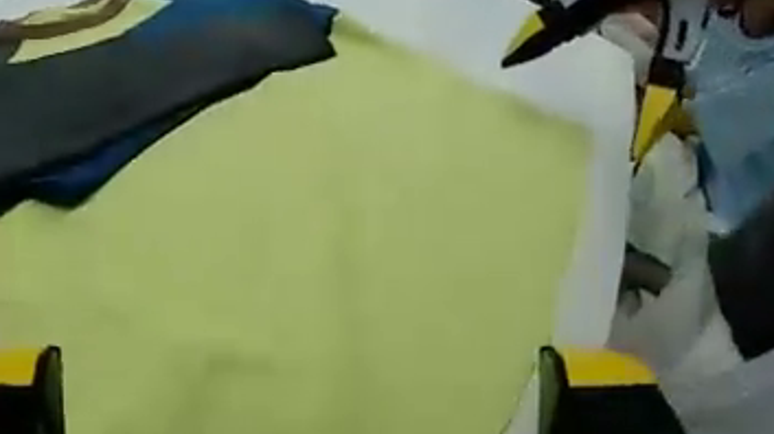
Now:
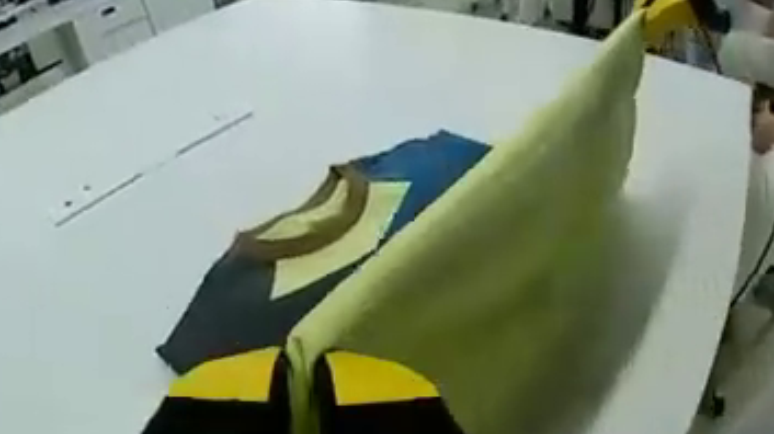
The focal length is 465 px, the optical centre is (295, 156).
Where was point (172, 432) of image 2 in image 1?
on the gripper
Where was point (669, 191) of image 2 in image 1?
[552, 111]
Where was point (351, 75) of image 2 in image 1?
out of view
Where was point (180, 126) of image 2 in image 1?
out of view
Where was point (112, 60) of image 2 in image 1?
out of view
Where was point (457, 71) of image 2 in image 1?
out of view
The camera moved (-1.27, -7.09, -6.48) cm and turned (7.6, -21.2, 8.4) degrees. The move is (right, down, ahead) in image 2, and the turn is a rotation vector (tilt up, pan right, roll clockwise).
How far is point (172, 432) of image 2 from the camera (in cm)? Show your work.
In image 1: it moves with the camera, so can't triangulate
Estimated depth ≈ 7.5 cm
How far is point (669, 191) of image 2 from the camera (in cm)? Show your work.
In image 1: (552, 111)
Lens distortion: too large to triangulate
Estimated depth ≈ 31.8 cm
